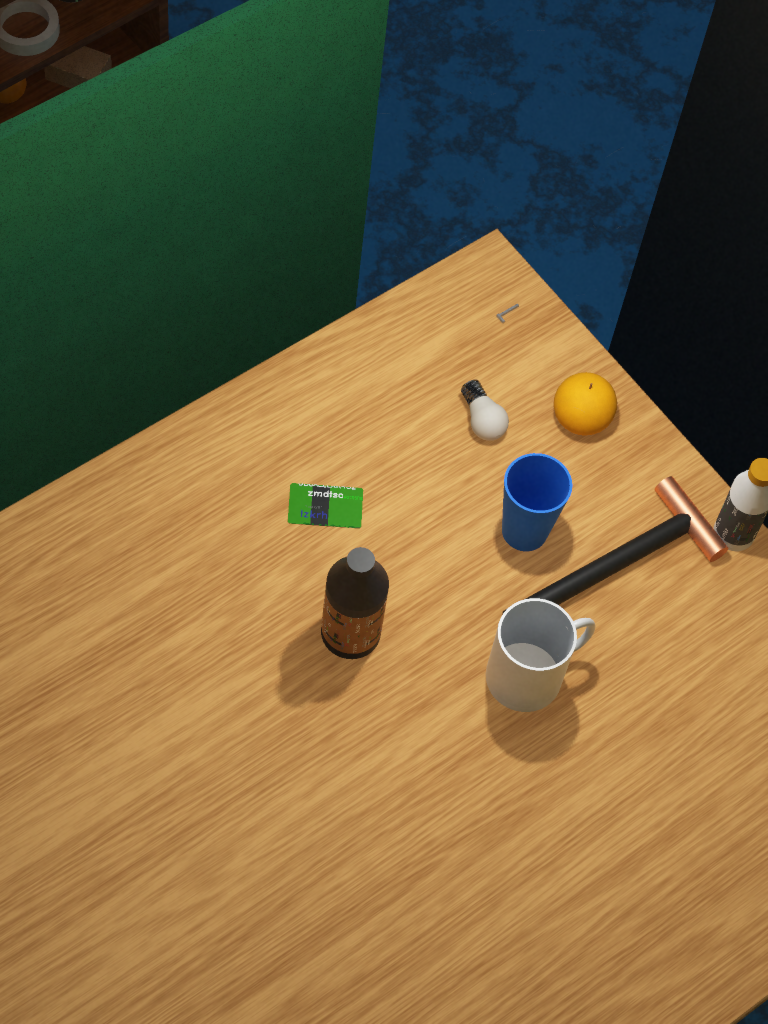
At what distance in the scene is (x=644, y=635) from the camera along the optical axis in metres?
2.38

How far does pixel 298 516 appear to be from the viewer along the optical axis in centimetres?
242.4

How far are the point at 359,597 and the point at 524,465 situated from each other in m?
0.27

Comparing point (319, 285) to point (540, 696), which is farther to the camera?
point (319, 285)

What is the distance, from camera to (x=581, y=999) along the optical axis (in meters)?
2.17

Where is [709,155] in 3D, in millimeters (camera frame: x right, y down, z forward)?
(430, -471, 2749)

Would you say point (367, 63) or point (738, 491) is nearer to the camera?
point (738, 491)

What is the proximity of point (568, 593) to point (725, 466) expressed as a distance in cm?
83.1

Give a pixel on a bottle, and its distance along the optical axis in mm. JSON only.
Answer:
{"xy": [744, 507], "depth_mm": 2359}

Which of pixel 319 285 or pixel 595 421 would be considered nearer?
pixel 595 421

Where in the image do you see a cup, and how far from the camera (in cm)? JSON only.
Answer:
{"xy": [533, 492], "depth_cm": 241.3}

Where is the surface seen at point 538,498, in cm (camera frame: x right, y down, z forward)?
(18.0, -1.6, 241.9)

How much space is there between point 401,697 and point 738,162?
0.88 metres

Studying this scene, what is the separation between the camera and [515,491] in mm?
2403

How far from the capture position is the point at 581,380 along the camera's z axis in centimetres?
246.3

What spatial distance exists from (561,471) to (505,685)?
255 mm

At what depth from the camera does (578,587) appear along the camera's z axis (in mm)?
2383

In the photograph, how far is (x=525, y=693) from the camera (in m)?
2.28

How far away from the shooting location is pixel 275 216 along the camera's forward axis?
2830mm
